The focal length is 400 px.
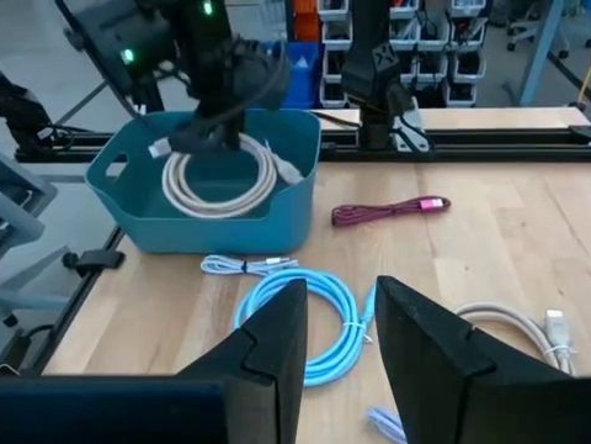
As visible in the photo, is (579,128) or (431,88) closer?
(579,128)

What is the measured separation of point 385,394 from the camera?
1.213 feet

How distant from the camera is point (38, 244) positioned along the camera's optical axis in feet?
5.844

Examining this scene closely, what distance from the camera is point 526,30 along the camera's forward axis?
2.533m

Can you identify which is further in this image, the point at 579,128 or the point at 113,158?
the point at 579,128

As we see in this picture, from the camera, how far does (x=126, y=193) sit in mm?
541

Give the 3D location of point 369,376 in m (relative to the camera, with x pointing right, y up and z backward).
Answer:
(0.072, -0.150, -0.384)

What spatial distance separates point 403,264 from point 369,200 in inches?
5.13

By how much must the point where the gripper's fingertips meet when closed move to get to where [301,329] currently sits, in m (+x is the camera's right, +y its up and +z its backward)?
(-0.011, -0.003, 0.029)

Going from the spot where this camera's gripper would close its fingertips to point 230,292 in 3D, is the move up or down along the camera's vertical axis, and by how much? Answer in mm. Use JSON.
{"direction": "down", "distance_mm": 65}

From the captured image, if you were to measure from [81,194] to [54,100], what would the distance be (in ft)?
4.224

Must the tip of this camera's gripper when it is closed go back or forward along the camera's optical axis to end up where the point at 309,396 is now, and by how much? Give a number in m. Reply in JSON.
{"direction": "forward", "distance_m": 0.265}

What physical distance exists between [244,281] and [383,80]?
1.102 ft

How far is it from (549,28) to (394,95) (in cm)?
220.8

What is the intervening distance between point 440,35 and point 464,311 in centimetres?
204.2

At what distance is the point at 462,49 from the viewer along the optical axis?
2.099 m

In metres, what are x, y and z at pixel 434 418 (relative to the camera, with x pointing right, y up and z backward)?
(0.024, -0.035, -0.069)

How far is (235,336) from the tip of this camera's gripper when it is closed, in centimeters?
4.4

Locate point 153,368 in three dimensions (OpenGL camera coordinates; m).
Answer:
(-0.146, -0.150, -0.407)

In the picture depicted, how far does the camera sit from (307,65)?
2.192 meters

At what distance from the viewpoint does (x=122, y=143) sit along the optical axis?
21.68 inches

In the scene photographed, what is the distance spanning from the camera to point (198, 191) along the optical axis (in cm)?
62.4

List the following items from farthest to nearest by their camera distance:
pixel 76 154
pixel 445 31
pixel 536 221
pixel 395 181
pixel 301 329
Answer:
pixel 445 31
pixel 76 154
pixel 395 181
pixel 536 221
pixel 301 329

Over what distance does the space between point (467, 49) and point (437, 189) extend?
1890mm

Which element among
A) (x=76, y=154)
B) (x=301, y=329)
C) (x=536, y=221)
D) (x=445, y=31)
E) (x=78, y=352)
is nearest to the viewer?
(x=301, y=329)

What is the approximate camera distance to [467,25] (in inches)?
83.04
